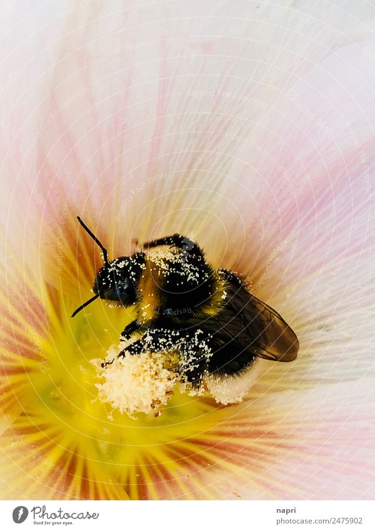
Please report the distance between the lens and the pollen clump located at column 137, row 382. In m, please. Answer: 0.068 meters
does the point at column 231, row 298 sit further than 0.03 meters away from the lens
True or false? Answer: True
How far is the pollen clump located at column 137, row 382 located from the point at column 42, row 288 (m)? Answer: 0.012 meters
At what distance from the camera does the point at column 134, row 162 appear (m)? Answer: 0.071 meters
What's the camera's distance to the bumblebee located at column 190, row 309 (m)? Answer: 0.065 meters
what depth is the point at column 42, row 288 at
In m, please. Answer: 0.071 meters
